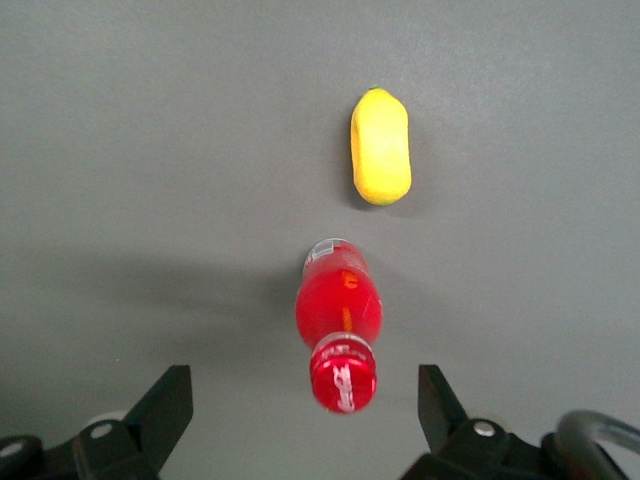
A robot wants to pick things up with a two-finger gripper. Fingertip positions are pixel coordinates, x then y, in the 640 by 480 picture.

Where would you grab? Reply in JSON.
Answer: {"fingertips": [[340, 150], [414, 146]]}

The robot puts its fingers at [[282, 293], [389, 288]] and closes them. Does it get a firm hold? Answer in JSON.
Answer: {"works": false, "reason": "misses"}

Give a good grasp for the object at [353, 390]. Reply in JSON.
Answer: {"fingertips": [[287, 352], [391, 345]]}

